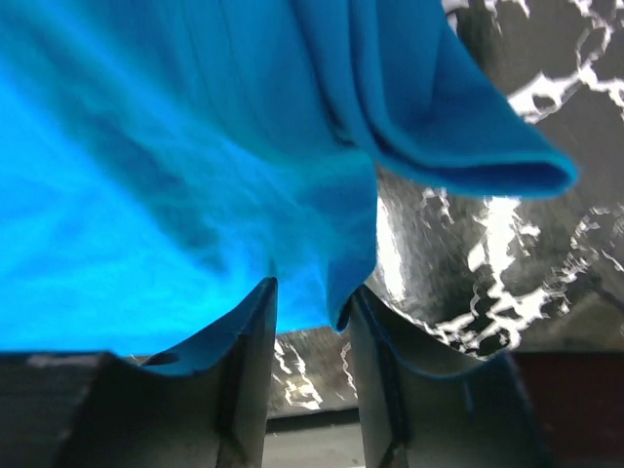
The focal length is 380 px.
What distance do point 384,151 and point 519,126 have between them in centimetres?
3.8

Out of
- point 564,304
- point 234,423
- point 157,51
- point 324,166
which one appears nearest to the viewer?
point 234,423

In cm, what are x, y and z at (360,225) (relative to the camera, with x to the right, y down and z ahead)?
(1.6, -0.5, 14.2)

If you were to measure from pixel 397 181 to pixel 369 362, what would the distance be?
0.06 m

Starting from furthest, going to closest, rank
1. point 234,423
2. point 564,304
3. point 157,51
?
point 564,304
point 157,51
point 234,423

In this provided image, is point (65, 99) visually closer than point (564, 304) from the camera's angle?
Yes

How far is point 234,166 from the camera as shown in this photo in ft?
0.42

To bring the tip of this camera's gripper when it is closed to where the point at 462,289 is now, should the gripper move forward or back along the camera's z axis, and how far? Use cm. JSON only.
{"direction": "forward", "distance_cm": 2.8}

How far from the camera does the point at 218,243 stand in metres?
0.15

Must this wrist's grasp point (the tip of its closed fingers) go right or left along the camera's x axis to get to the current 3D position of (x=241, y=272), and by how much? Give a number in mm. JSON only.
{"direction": "left", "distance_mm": 30}

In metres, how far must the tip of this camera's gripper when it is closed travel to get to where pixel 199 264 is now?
0.05

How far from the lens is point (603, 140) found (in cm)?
12.1

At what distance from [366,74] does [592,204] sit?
10.2cm

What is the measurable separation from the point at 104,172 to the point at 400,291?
0.424 feet

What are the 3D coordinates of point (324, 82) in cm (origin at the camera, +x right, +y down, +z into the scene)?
(0.2, -4.4, 10.7)

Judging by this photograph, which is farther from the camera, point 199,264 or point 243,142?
point 199,264

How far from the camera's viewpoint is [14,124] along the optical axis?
0.368ft

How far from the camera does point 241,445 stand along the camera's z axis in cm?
8.2

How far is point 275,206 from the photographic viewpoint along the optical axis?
14.0cm

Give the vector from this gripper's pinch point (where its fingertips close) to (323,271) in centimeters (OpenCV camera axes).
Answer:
(0.5, -0.5, 1.2)

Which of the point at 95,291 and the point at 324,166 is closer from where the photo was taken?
the point at 324,166

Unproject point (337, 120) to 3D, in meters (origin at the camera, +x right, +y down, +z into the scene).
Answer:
(0.007, -0.035, 0.115)

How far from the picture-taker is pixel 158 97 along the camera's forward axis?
109 mm

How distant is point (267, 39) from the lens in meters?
0.10

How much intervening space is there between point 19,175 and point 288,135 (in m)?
0.09

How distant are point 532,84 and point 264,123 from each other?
7.8 cm

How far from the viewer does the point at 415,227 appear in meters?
0.15
